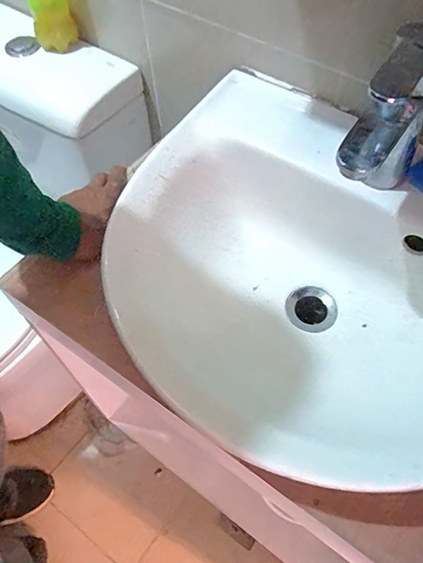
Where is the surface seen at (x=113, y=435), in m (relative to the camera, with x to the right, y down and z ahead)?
(-0.249, 0.394, 1.139)

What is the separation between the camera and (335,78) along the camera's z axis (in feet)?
1.672

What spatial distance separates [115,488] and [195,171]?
86.6 cm

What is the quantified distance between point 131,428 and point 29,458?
344 mm

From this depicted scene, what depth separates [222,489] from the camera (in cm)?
86.0

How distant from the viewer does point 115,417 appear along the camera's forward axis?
3.105 feet

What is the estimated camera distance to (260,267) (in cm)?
58.5

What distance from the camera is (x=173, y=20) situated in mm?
757

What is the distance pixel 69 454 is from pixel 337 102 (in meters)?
1.004

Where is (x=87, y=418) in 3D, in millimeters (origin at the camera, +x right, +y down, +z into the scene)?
(-318, 353, 1152)

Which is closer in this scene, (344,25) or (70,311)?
(344,25)

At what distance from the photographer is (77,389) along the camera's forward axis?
3.847ft

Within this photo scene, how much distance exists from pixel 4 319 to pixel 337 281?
0.848m

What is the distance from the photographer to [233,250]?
58.8 cm

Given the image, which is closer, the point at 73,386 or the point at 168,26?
the point at 168,26

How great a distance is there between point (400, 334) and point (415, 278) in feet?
0.219

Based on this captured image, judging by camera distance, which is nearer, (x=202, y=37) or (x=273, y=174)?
(x=273, y=174)

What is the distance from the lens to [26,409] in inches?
45.09

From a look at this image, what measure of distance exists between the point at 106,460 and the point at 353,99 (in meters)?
0.989

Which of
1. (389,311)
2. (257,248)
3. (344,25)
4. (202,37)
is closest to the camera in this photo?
(344,25)

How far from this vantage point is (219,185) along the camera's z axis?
57.0cm

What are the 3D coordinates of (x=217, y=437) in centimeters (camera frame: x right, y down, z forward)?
(0.5, 12.7, 36.2)

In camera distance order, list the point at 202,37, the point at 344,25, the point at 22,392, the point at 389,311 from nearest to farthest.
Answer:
the point at 344,25
the point at 389,311
the point at 202,37
the point at 22,392
